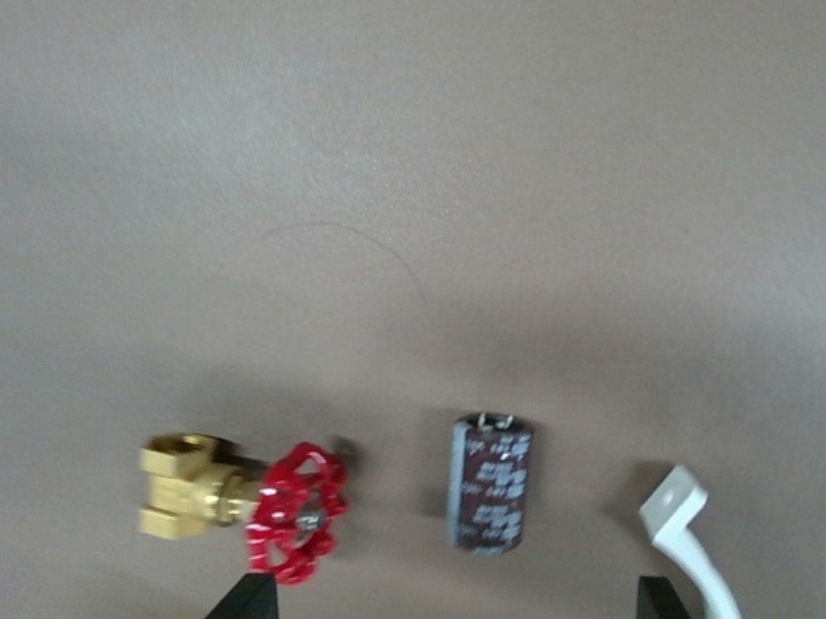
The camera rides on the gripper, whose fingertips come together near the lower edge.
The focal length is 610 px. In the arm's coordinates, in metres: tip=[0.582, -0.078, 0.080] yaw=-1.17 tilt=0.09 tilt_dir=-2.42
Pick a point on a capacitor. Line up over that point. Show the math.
Capacitor: pixel (491, 484)
Where the gripper would land: (462, 521)
Error right in the image ≈ 0.010 m
Error up in the image ≈ 0.014 m
Image right, in the arm's axes = (cos(yaw), sin(yaw)) = (cos(-1.17), sin(-1.17)) = (0.390, -0.921)
Image up, in the arm's axes = (-sin(yaw), cos(yaw)) = (0.921, 0.390)
Move = error right · image right + error up · image up = 0.010 · (0.390, -0.921) + 0.014 · (0.921, 0.390) = (0.017, -0.004) m
Target = tip + move = (0.582, -0.078) + (0.017, -0.004) = (0.599, -0.082) m
Length of the move = √(0.017² + (-0.004)²) = 0.017 m
Lined up to begin with (within 0.02 m)? 0.017 < 0.02, so yes
